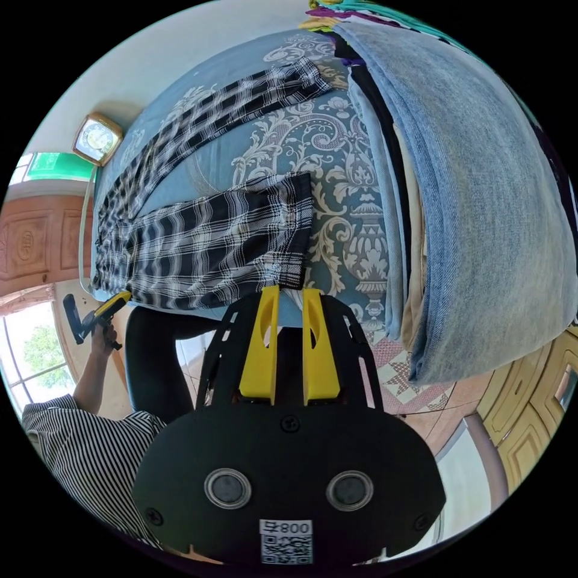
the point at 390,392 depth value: 69.7 cm
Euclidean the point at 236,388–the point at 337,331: 5.6 cm
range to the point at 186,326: 47.6 cm
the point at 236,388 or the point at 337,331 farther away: the point at 337,331
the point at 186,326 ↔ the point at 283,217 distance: 47.3 cm
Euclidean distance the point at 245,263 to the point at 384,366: 81.0 cm
